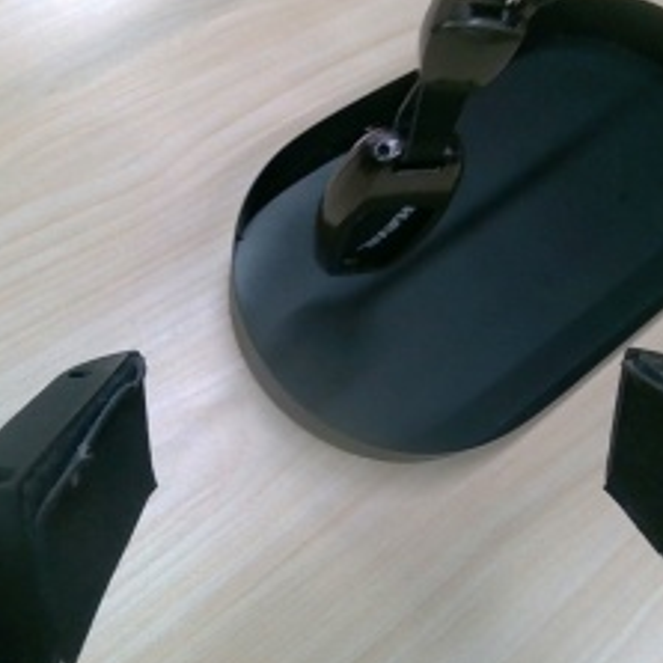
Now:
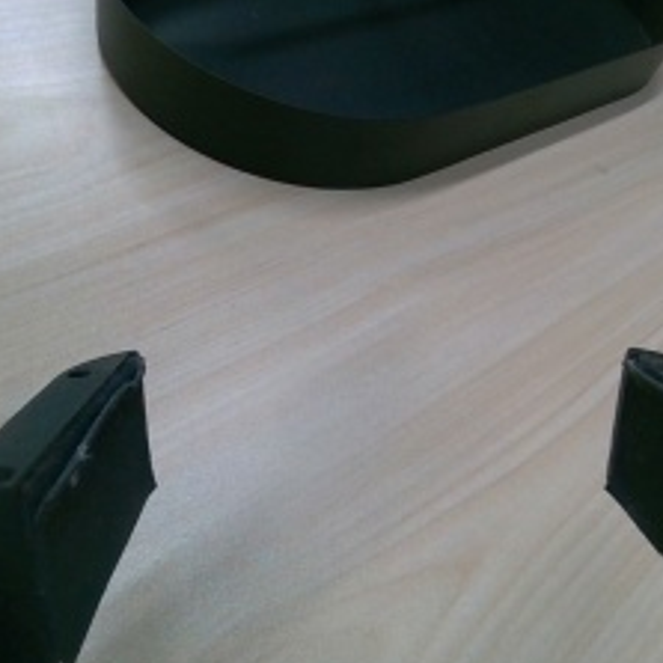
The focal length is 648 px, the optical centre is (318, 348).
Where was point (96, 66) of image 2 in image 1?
[236, 358]
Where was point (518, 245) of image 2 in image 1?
[580, 486]
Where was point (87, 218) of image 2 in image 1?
[254, 531]
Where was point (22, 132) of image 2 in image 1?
[194, 451]
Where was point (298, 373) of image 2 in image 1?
[413, 647]
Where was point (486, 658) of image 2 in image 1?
out of view
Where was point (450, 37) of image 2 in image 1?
[532, 232]
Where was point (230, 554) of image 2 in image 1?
out of view
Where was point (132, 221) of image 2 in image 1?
[286, 527]
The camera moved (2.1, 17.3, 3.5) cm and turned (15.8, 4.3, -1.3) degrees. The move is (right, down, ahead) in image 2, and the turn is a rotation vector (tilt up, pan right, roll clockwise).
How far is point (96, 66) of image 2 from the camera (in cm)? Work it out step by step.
In image 1: (236, 358)
Lens distortion: small
Without the rotation = (236, 358) rotated by (-15.8, -4.3, 1.3) degrees = (179, 541)
Disparity in y = 541 - 66 = 475 px
Pixels from centre = 541 - 348 = 193 px
Depth = (focal length × move down - pixels from centre × move ahead) / disparity = (648 × 17.3 - 193 × 3.5) / 475 = (11210.4 - 675.5) / 475 = 10534.9 / 475 = 22.2 cm
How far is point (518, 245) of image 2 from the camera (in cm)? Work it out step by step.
In image 1: (580, 486)
Lens distortion: small
Without the rotation = (580, 486) rotated by (-15.8, -4.3, 1.3) degrees = (543, 689)
Disparity in y = 689 - 245 = 444 px
Pixels from centre = 689 - 348 = 341 px
Depth = (focal length × move down - pixels from centre × move ahead) / disparity = (648 × 17.3 - 341 × 3.5) / 444 = (11210.4 - 1193.5) / 444 = 10016.9 / 444 = 22.6 cm
